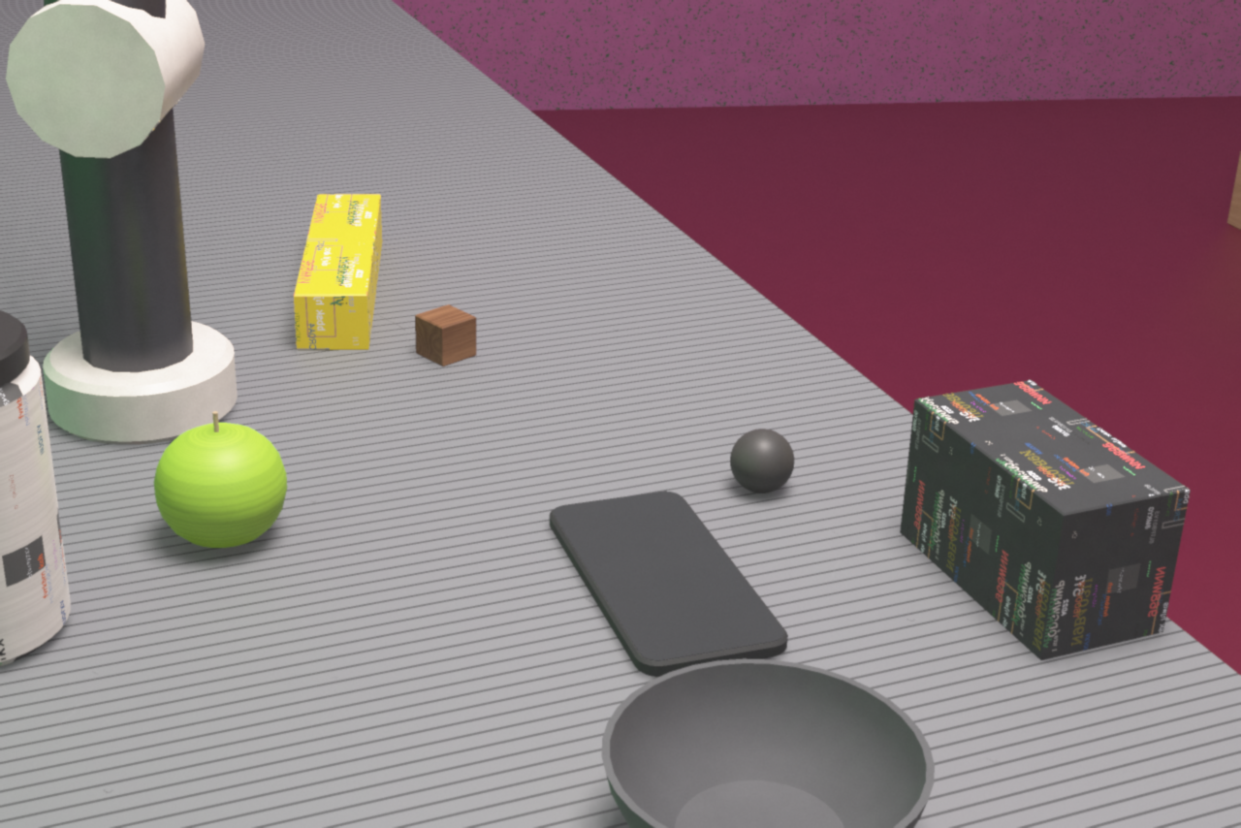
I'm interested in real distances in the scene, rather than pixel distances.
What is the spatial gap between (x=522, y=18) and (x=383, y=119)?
2.890 meters

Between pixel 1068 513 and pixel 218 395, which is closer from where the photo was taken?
pixel 1068 513

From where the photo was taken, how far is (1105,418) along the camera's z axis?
9.458 feet

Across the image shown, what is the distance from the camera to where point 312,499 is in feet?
2.960

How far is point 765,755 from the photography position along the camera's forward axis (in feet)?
2.294

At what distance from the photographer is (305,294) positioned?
105.6 cm

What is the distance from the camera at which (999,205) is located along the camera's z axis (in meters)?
3.851

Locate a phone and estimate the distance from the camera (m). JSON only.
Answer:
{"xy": [665, 583], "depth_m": 0.821}

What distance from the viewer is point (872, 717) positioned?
2.245 ft

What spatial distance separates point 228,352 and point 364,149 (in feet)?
1.611

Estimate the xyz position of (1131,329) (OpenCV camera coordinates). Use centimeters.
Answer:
(94.4, -15.7, 323.0)

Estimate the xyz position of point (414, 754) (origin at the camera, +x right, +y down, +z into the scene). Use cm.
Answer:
(-8.4, 13.9, 71.2)

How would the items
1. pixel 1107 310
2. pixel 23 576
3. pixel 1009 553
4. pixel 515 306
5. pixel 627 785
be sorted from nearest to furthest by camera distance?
pixel 627 785 < pixel 23 576 < pixel 1009 553 < pixel 515 306 < pixel 1107 310

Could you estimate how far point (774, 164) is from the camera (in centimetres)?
407.3

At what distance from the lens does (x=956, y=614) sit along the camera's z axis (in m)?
0.819

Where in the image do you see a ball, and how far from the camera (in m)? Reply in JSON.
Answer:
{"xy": [762, 461], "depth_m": 0.901}

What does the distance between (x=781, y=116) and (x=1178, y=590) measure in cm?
229.3

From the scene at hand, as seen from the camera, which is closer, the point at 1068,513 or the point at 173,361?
the point at 1068,513
